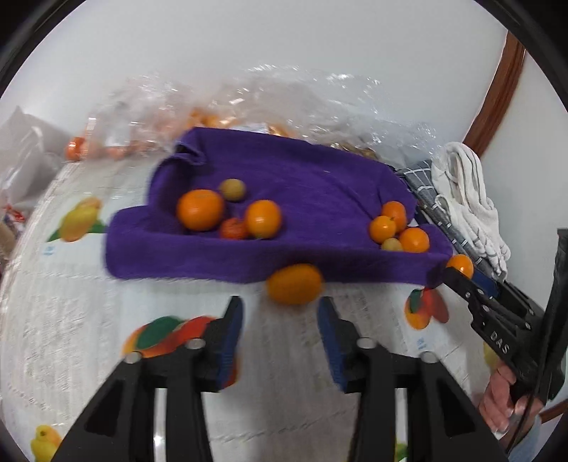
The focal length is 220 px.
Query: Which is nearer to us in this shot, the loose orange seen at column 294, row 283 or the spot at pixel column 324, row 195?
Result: The loose orange seen at column 294, row 283.
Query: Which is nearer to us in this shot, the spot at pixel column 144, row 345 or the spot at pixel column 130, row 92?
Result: The spot at pixel column 144, row 345.
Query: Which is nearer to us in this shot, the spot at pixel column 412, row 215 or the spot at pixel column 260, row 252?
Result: The spot at pixel column 260, row 252.
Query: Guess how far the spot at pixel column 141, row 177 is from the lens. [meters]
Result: 0.218 m.
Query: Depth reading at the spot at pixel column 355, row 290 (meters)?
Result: 0.193 m.
